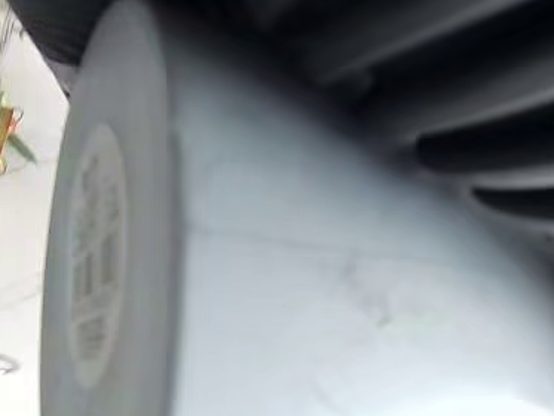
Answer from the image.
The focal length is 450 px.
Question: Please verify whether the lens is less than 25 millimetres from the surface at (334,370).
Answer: no

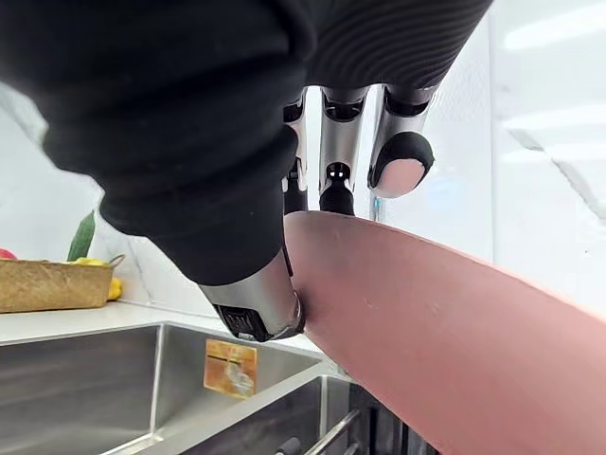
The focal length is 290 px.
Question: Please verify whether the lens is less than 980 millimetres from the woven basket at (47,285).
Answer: yes

